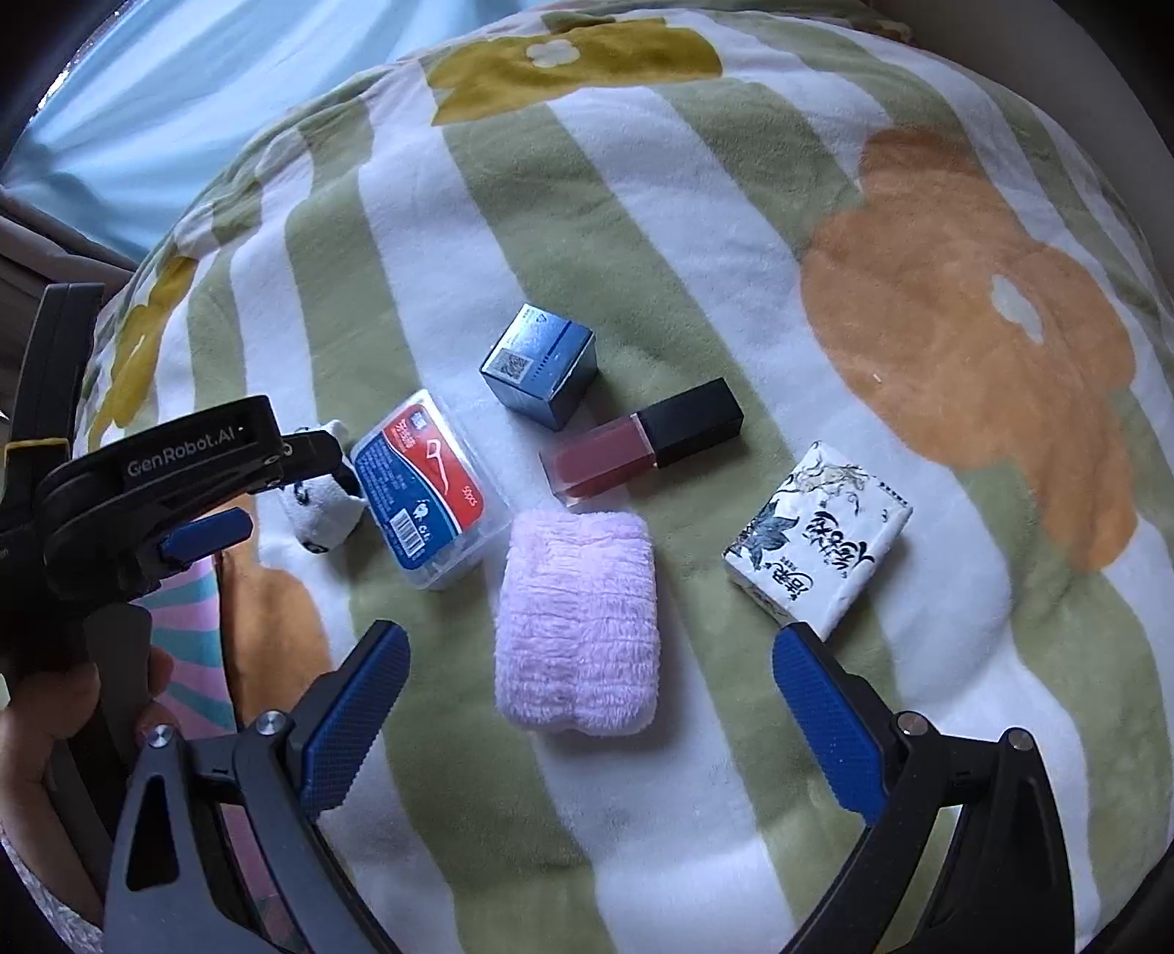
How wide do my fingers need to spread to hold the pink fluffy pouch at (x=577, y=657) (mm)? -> 49 mm
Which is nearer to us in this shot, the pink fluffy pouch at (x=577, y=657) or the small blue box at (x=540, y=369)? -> the pink fluffy pouch
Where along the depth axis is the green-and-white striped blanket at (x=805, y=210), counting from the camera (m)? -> 0.183 m
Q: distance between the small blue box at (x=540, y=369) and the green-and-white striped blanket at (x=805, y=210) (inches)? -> 6.8 in
